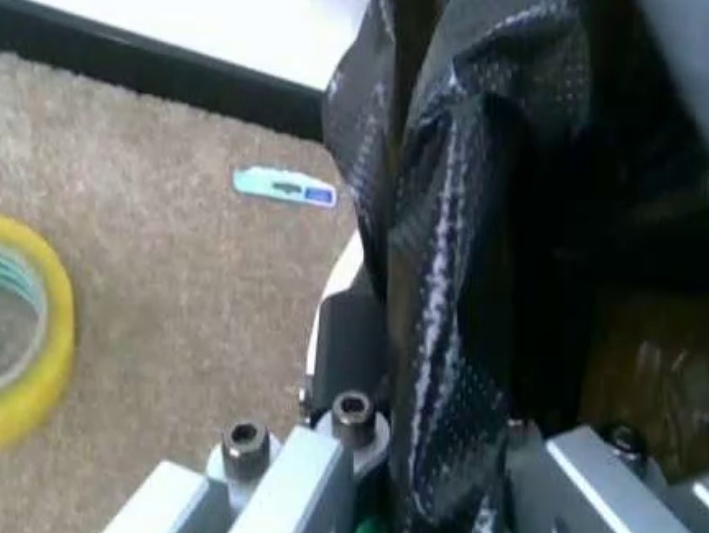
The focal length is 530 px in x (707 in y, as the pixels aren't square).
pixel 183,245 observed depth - 0.472 meters.
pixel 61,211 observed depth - 0.439 meters.
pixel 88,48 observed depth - 0.469 meters.
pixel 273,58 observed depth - 0.503 meters.
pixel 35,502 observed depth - 0.363 meters.
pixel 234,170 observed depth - 0.519 meters.
